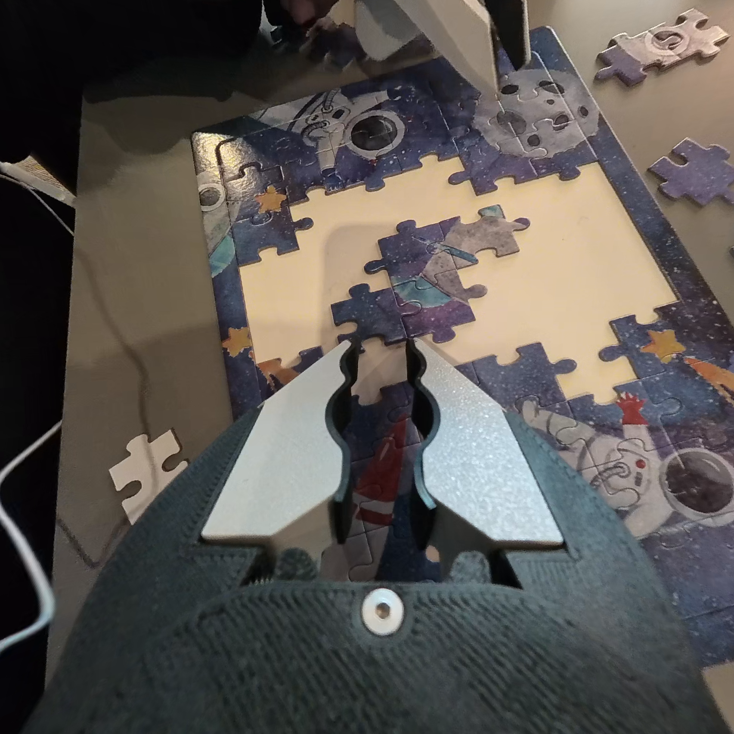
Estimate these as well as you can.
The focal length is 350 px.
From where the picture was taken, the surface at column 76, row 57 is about 0.233 m away.
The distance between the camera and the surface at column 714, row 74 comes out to 0.174 m.
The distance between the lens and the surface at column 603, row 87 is 0.181 m.
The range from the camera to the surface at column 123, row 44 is 0.233 m.
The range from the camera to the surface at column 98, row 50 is 0.233 m.
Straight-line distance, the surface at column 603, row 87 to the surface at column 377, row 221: 0.143 m.
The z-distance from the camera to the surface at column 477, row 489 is 0.071 m.
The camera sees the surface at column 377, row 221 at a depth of 0.177 m.
